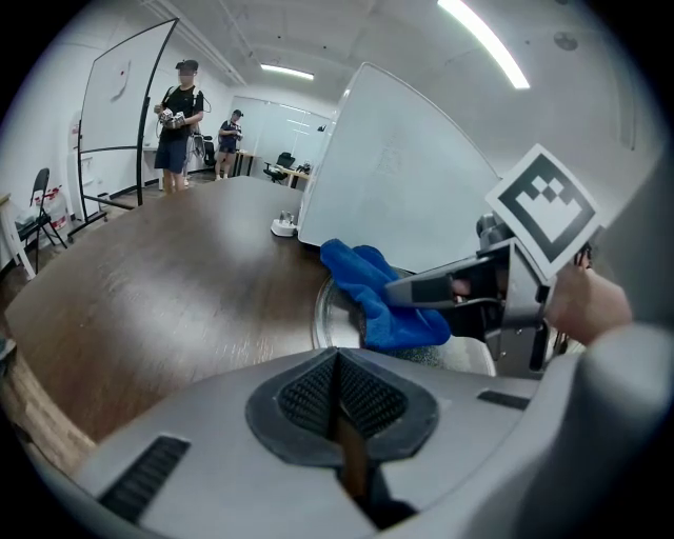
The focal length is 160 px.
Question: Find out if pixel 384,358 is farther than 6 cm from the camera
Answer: Yes.

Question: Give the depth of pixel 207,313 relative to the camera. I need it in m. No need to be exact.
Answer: Roughly 0.11 m.

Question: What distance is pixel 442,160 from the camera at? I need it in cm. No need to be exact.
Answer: Roughly 17 cm.

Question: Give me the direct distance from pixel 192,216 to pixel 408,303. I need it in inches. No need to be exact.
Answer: Roughly 13 in.

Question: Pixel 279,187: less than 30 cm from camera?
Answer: No.

